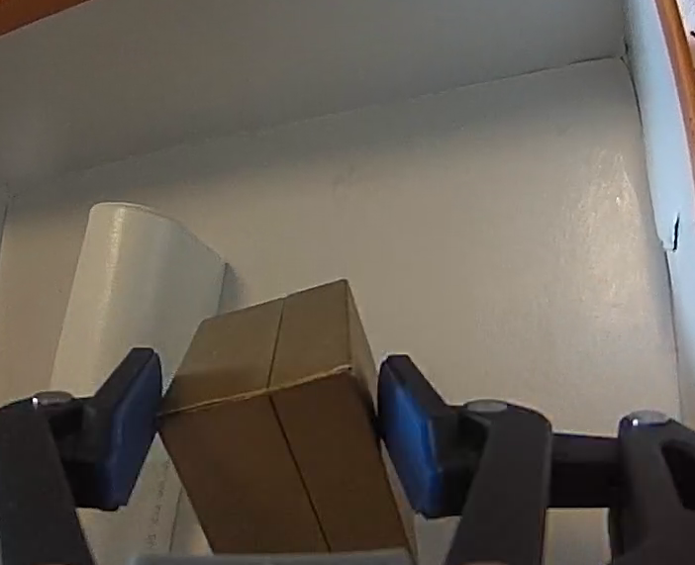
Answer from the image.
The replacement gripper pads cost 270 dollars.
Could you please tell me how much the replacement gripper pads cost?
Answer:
The replacement gripper pads cost 270 dollars.
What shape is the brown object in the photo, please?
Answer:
A rectangular box shape
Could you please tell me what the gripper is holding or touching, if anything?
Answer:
A brown cardboard box
Compare the spot located at (138, 300) with the gold box located at (285, 418): which one is closer to the camera? Reply in plain English.
Answer:
The gold box, it seems.
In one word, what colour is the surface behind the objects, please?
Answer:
White
